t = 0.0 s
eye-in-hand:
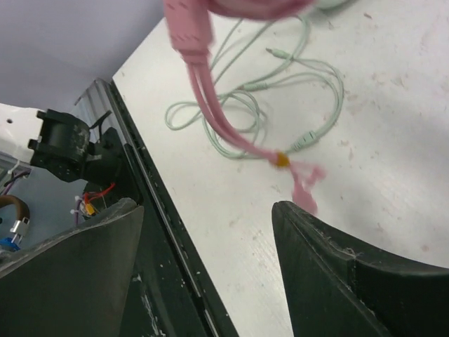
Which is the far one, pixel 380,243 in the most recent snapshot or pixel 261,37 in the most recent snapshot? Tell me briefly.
That would be pixel 261,37 in the most recent snapshot.
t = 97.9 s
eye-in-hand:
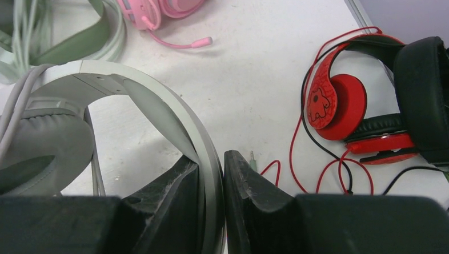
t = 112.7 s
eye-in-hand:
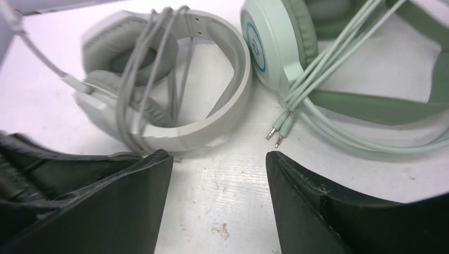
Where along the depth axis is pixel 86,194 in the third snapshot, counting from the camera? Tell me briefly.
Close to 3.0in.
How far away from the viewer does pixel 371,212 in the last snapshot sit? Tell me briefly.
About 1.8in from the camera.
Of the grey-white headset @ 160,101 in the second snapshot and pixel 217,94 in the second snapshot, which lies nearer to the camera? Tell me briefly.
Going with the grey-white headset @ 160,101 in the second snapshot.
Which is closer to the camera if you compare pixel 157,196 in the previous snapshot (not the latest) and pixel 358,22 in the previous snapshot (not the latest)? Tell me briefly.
Pixel 157,196 in the previous snapshot (not the latest) is closer to the camera.
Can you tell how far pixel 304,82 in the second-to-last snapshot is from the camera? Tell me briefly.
Roughly 14.9in.
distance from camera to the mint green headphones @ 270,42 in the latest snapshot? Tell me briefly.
7.6in from the camera.
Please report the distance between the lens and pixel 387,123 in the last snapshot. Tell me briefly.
Pixel 387,123 in the last snapshot sits about 8.0in away.
